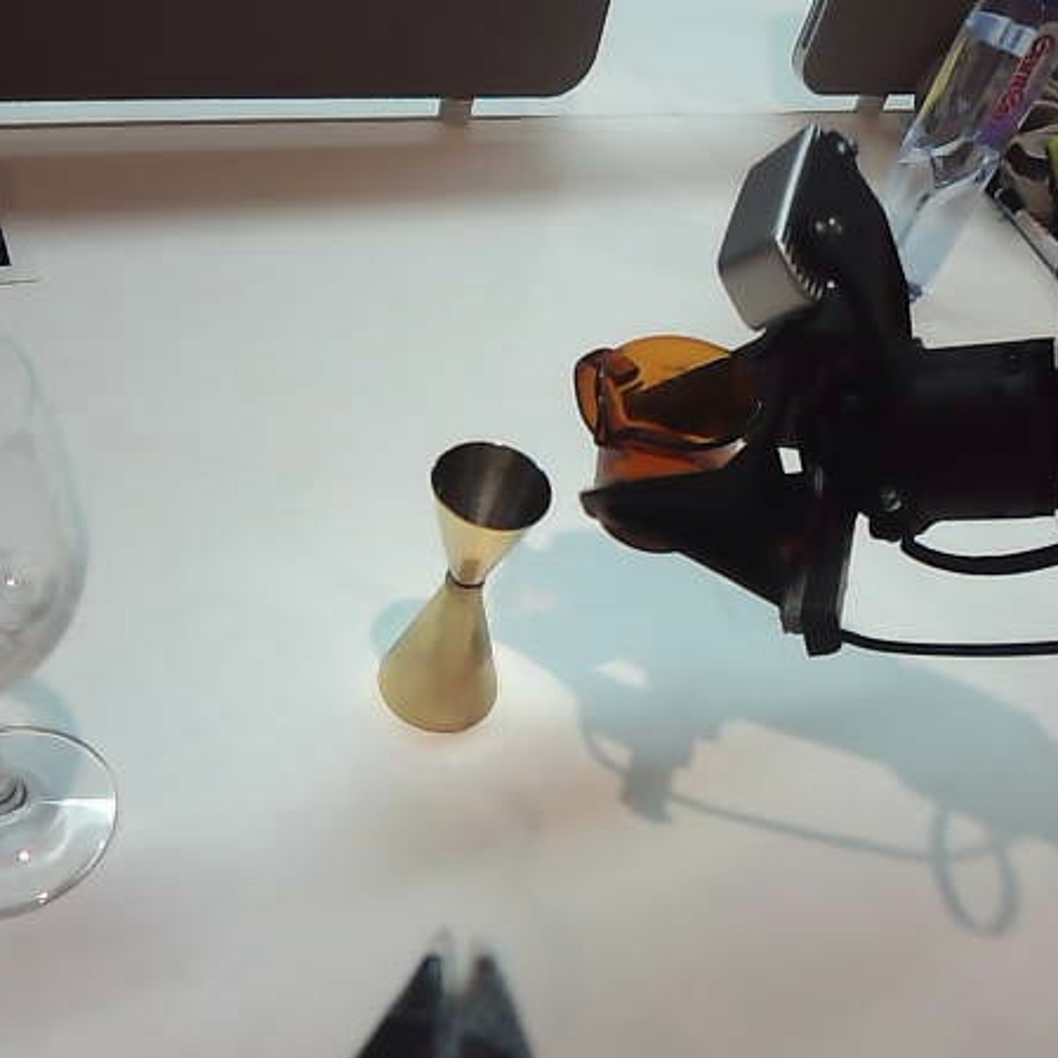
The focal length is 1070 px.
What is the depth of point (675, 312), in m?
0.69
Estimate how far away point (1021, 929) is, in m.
0.45
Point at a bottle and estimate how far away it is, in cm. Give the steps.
Pixel: (1007, 48)
Edge pixels: (921, 104), (1003, 152)
Size in the image = sqrt((1003 - 921)^2 + (152 - 104)^2) = 95 px
Physical size: about 5.9 cm
Depth = focal length * physical size / size in the image = 1070 * 5.9 / 95 = 66.5 cm
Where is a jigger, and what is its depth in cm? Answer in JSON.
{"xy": [437, 677], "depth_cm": 43.8}
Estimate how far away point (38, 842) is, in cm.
37.9
